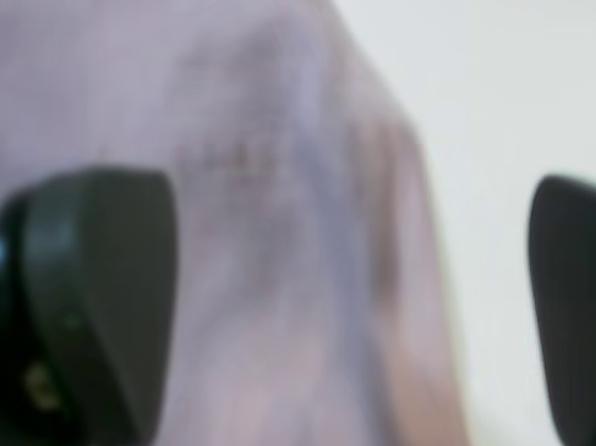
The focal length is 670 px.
The range from the camera to pixel (403, 422) is 0.18 m.
The camera sees pixel (32, 59) at a depth of 0.21 m.
Pixel (368, 395) appears at a camera distance of 0.19 m.
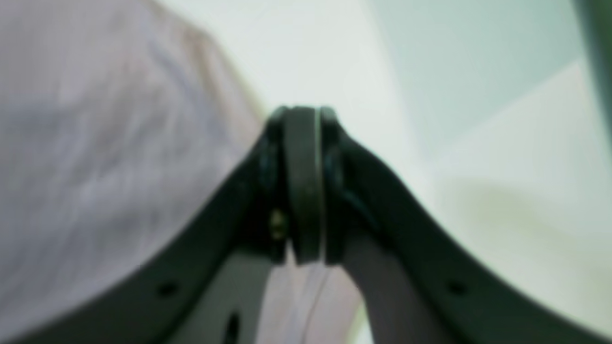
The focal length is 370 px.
The range from the camera to pixel (571, 190) is 0.19 m.
The camera sees pixel (312, 181) at a depth of 0.09 m.
Pixel (185, 277) appears at a camera distance of 0.06 m.
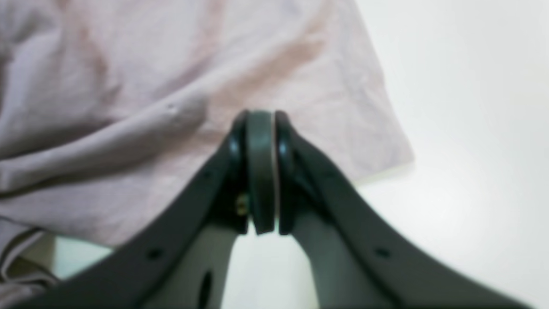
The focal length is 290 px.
The range from the camera to pixel (242, 210) is 0.10 m.
The camera sees pixel (99, 203) at a depth of 0.16 m.
Pixel (453, 159) appears at a camera distance of 0.18 m.
